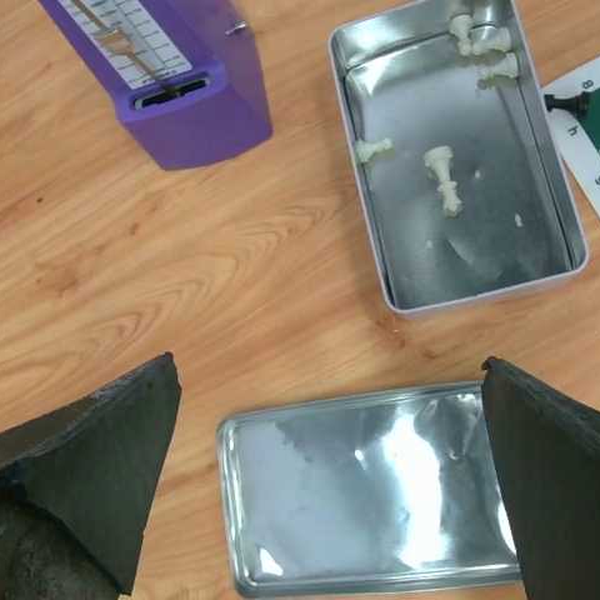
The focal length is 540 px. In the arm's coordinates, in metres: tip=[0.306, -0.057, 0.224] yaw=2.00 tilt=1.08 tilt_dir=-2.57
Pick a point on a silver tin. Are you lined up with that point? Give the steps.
Silver tin: at (363, 506)
Spot straight below the gripper: (411, 387)
Offset right in the image ≈ -0.033 m
Offset up in the image ≈ -0.076 m
Image right, in the arm's axes = (cos(yaw), sin(yaw)) = (cos(2.00), sin(2.00)) = (-0.416, 0.909)
Image up, in the arm's axes = (-sin(yaw), cos(yaw)) = (-0.909, -0.416)
Move = offset right × image right + offset up × image up = -0.033 × (-0.416, 0.909) + (-0.076) × (-0.909, -0.416) = (0.083, 0.002) m
New position = tip + move = (0.306, -0.057) + (0.083, 0.002) = (0.389, -0.055) m
Distance to move = √(0.083² + 0.002²) = 0.083 m
Lined up (within 0.02 m)? 0.083 ≥ 0.02, so no
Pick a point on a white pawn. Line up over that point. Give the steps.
White pawn: at (459, 28)
Spot straight below the gripper: (411, 387)
Offset right in the image ≈ 0.037 m
Offset up in the image ≈ 0.226 m
Image right, in the arm's axes = (cos(yaw), sin(yaw)) = (cos(2.00), sin(2.00)) = (-0.416, 0.909)
Image up, in the arm's axes = (-sin(yaw), cos(yaw)) = (-0.909, -0.416)
Move = offset right × image right + offset up × image up = 0.037 × (-0.416, 0.909) + 0.226 × (-0.909, -0.416) = (-0.221, -0.060) m
New position = tip + move = (0.306, -0.057) + (-0.221, -0.060) = (0.085, -0.117) m
Distance to move = √((-0.221)² + (-0.060)²) = 0.229 m
Lined up to begin with (within 0.02 m)? 0.229 ≥ 0.02, so no
